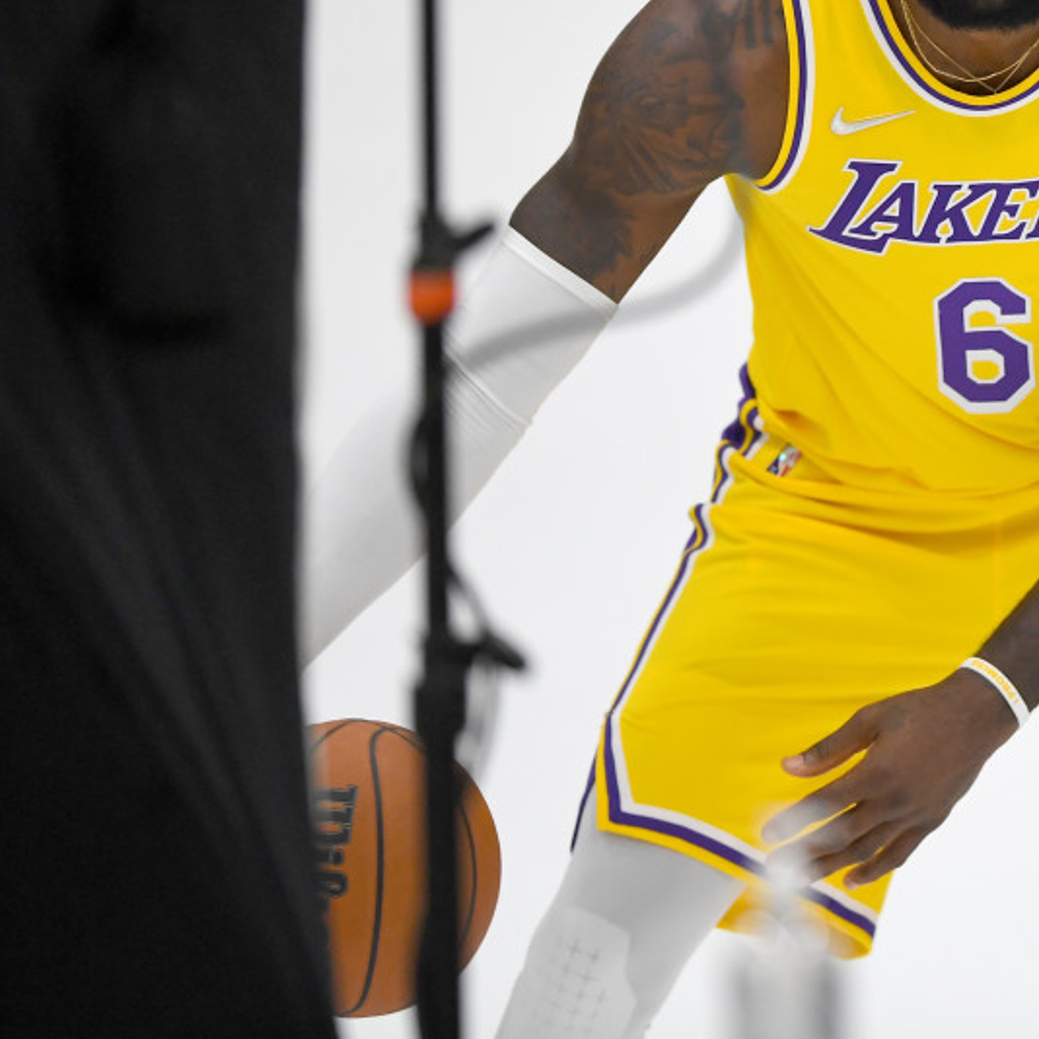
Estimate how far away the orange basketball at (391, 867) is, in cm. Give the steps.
Edge pixels: (365, 719), (399, 1011)
Real span ≈ 23.9 cm
Apparent span = √((399 − 365)² + (1011 − 719)²) = 294 px
Focal length ≈ 13550 px
Depth = focal length × real span ÷ apparent span = 13550 × 23.9 ÷ 294 = 1101.5 cm
